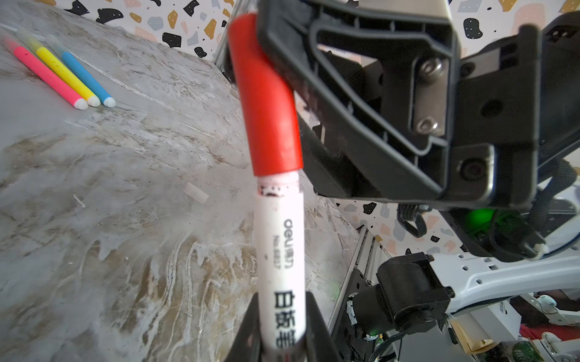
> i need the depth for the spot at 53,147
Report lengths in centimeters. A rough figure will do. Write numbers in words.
twenty-three centimetres
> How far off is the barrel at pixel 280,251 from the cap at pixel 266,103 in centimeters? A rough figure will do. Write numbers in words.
four centimetres
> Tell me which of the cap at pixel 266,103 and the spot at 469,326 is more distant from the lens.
the spot at 469,326
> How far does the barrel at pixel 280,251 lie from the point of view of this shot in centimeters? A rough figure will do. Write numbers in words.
six centimetres
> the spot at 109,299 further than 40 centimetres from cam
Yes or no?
no
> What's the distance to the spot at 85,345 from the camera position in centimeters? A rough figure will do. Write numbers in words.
sixteen centimetres
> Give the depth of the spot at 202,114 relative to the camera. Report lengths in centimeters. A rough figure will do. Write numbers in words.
forty-six centimetres
